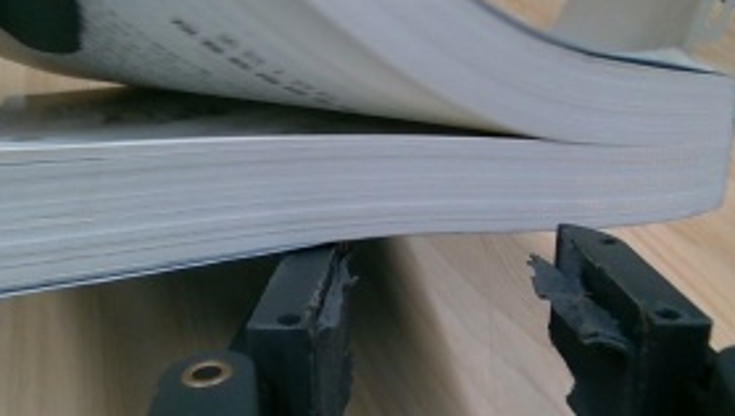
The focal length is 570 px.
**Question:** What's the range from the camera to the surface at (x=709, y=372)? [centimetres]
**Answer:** 7 centimeters

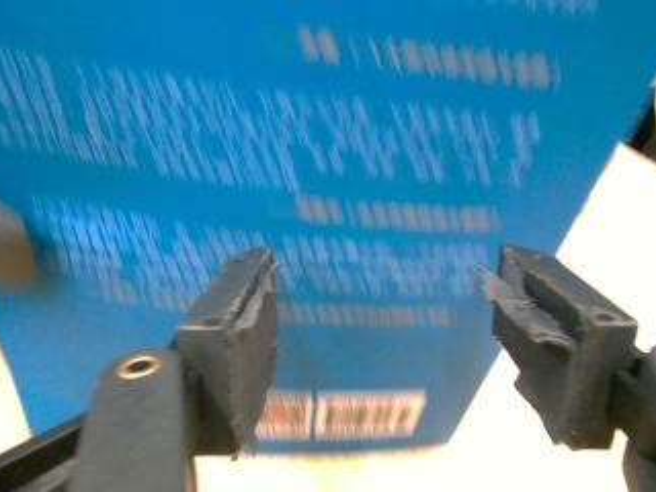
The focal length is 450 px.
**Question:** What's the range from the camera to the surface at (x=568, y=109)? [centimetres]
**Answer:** 11 centimeters

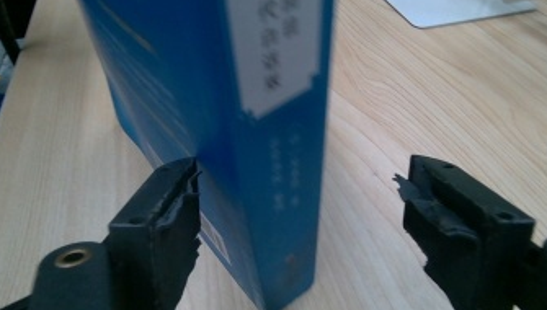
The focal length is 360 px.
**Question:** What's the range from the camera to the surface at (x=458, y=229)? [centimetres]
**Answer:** 7 centimeters

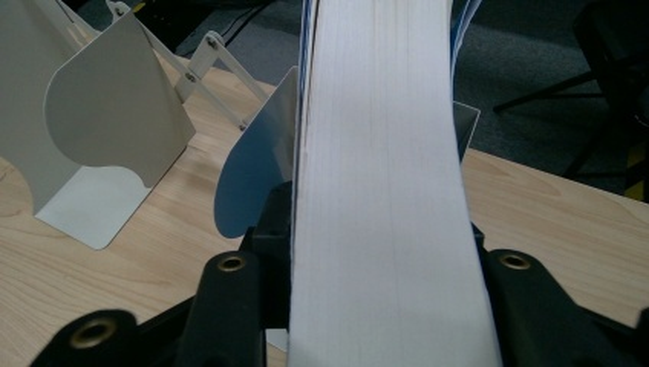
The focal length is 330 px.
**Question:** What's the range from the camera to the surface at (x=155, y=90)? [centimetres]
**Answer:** 27 centimeters

